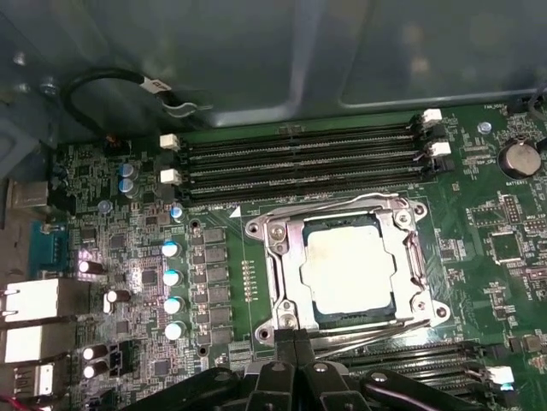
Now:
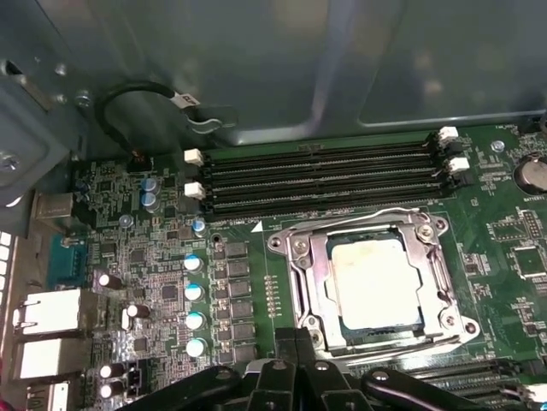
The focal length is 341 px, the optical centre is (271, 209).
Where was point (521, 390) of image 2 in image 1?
[483, 372]
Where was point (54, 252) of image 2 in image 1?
[34, 239]
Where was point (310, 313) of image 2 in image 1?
[285, 298]
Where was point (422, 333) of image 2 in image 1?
[393, 317]
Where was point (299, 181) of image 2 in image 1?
[278, 166]
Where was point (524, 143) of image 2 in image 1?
[512, 124]
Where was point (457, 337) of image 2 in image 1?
[428, 321]
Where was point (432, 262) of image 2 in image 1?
[408, 248]
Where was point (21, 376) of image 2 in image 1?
[6, 360]
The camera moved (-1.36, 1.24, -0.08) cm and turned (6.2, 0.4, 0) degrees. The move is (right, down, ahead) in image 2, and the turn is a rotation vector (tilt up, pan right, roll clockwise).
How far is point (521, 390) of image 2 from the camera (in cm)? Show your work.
Match in image 1: (483, 372)
Lens distortion: small
Corrected for the turn = (483, 372) rotated by (-6.2, -0.4, 0) degrees = (492, 419)
Parallax in x = 492 - 521 = -29 px
Pixels from centre = 492 - 271 = 221 px
Depth = (focal length * move right - pixels from centre * move ahead) / parallax = (341 * (-1.36) - 221 * (-0.08)) / (-29) = (-463.76 - (-17.68)) / (-29) = -446.08 / (-29) = 15.4 cm
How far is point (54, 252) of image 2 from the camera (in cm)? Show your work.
Match in image 1: (34, 239)
Lens distortion: small
Corrected for the turn = (34, 239) rotated by (-6.2, -0.4, 0) degrees = (27, 277)
Parallax in x = 27 - 54 = -27 px
Pixels from centre = 27 - 271 = -244 px
Depth = (focal length * move right - pixels from centre * move ahead) / parallax = (341 * (-1.36) - (-244) * (-0.08)) / (-27) = (-463.76 - 19.52) / (-27) = -483.28 / (-27) = 17.9 cm
